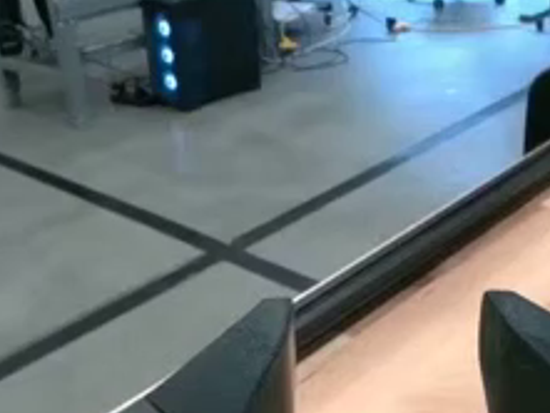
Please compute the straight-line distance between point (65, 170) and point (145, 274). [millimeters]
988

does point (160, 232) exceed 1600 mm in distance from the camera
Yes

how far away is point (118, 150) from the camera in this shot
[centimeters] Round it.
329

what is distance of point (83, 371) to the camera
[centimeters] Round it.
191

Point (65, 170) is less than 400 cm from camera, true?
Yes

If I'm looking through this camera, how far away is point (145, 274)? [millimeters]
2315

